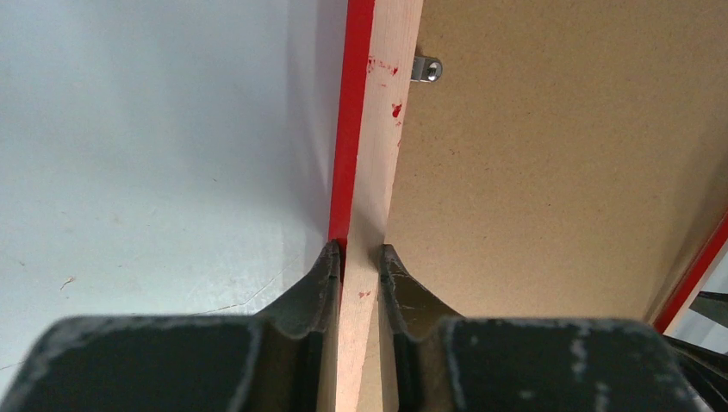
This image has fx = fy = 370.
Taking the spot at pixel x=296, y=70 as the reference, how far behind it is the spot at pixel x=652, y=46 in depth? No need to be exact. -> Along the optical axis, the spot at pixel x=652, y=46 is offset behind the spot at pixel x=296, y=70 by 5 centimeters.
Judge whether the wood rail seen at x=386, y=103 lies more than 30 centimeters away from the camera. -> no
From the camera's point of view, is the spot at pixel x=222, y=164 or the spot at pixel x=236, y=265 farther away? -> Of the spot at pixel x=236, y=265 and the spot at pixel x=222, y=164, the one farther from the camera is the spot at pixel x=236, y=265.
Of the spot at pixel x=315, y=307 and the spot at pixel x=220, y=200, which sits deeper in the scene? -> Of the pair the spot at pixel x=315, y=307 and the spot at pixel x=220, y=200, the one farther out is the spot at pixel x=220, y=200.
What distance is the spot at pixel x=371, y=245 from the camera at? No need to be exact. -> The estimated depth of the spot at pixel x=371, y=245 from the camera is 15 centimeters.
